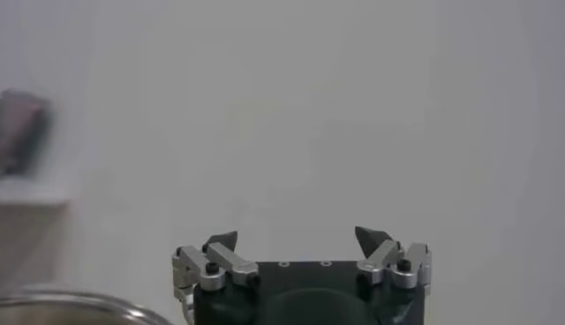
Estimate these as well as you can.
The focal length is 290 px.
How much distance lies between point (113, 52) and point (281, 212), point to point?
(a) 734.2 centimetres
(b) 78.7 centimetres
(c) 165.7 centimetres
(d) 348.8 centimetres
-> (b)
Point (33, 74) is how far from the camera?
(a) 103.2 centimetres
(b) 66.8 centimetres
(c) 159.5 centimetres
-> (a)
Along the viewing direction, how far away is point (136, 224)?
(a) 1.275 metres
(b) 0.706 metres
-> (b)
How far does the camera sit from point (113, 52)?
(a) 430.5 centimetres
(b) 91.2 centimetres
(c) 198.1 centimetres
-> (b)
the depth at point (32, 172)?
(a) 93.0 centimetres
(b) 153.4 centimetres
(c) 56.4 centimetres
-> (a)
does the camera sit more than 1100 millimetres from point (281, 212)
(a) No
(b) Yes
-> (a)
